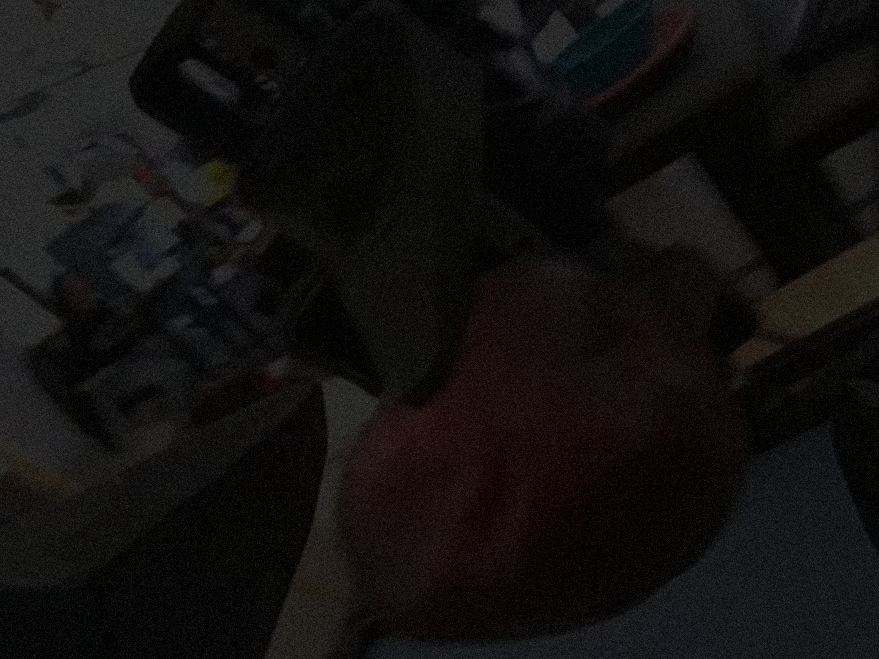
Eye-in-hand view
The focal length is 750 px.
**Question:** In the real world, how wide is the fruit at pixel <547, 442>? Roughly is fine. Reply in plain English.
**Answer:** 5cm

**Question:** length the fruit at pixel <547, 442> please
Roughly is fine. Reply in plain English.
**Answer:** Estimated 7cm.

